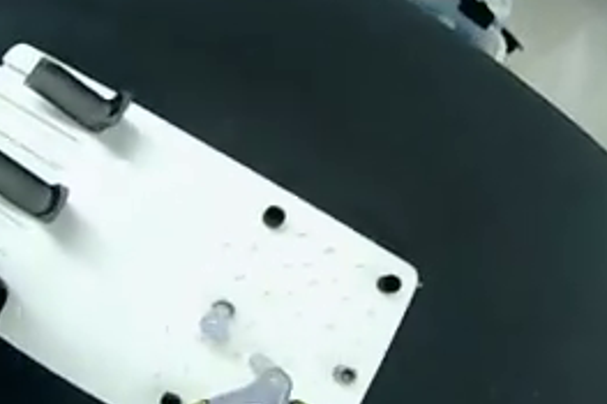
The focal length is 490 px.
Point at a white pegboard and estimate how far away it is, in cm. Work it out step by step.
Pixel: (162, 236)
Edges: (85, 388), (221, 152)
Span in pixels = sqrt((221 - 85)**2 + (388 - 152)**2) = 272 px
True span ~ 15.7 cm
Distance from the camera = focal length * true span / span in pixels = 490 * 15.7 / 272 = 28.3 cm
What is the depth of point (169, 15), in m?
0.307
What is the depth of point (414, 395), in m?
0.286
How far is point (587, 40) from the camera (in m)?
1.437
